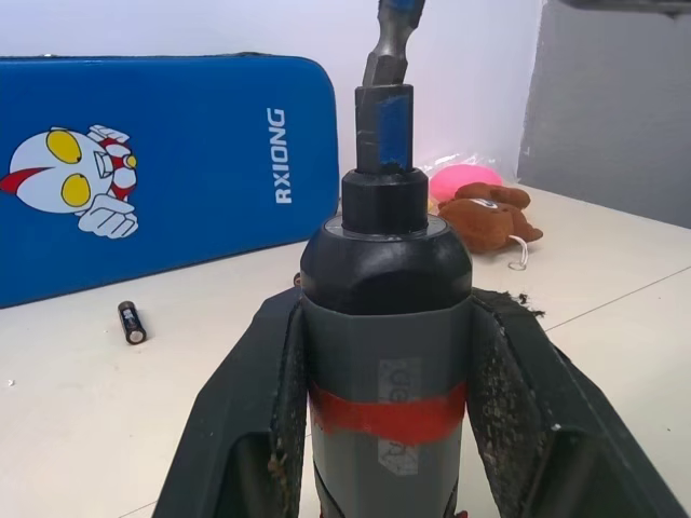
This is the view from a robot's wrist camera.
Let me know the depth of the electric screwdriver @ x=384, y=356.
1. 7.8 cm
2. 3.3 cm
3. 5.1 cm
1
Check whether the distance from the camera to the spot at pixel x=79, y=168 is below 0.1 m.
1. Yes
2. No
2
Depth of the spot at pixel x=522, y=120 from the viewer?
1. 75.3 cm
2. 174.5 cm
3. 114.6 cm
1
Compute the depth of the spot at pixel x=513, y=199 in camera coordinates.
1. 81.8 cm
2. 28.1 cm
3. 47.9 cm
3
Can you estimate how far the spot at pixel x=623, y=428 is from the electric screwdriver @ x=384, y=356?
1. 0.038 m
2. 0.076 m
1
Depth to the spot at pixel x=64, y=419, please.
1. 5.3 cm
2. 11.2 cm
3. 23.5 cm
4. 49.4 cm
3
